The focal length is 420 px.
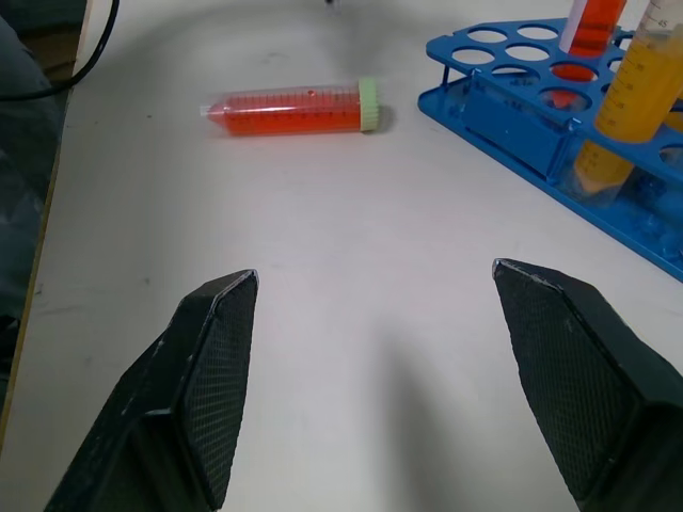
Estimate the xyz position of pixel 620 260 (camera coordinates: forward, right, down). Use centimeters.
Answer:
(21.4, 14.4, 0.3)

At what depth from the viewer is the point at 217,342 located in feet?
0.235

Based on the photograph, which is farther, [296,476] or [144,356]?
[296,476]

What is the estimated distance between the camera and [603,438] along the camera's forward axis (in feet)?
0.207

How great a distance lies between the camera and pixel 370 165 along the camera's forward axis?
0.876 feet

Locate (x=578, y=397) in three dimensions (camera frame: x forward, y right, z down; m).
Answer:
(0.068, 0.039, 0.023)

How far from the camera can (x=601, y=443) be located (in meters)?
0.063

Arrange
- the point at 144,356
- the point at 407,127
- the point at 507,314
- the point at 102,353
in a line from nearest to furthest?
the point at 144,356, the point at 507,314, the point at 102,353, the point at 407,127

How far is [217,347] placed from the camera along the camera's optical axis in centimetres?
7.2

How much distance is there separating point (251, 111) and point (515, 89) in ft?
0.527

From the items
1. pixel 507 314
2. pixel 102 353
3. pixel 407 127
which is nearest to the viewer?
pixel 507 314

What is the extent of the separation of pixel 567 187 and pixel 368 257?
0.403 ft

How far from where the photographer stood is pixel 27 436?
164 mm

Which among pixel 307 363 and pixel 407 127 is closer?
pixel 307 363

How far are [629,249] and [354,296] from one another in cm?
14.6

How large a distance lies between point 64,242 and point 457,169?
23.2 centimetres

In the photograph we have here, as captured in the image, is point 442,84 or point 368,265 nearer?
point 368,265

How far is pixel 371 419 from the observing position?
163 mm

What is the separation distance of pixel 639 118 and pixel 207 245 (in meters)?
0.222

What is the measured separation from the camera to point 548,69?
259 millimetres

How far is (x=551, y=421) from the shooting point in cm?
7.6

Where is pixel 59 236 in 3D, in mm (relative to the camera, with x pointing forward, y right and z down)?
(234, -154, -10)

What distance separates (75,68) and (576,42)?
1.268 ft
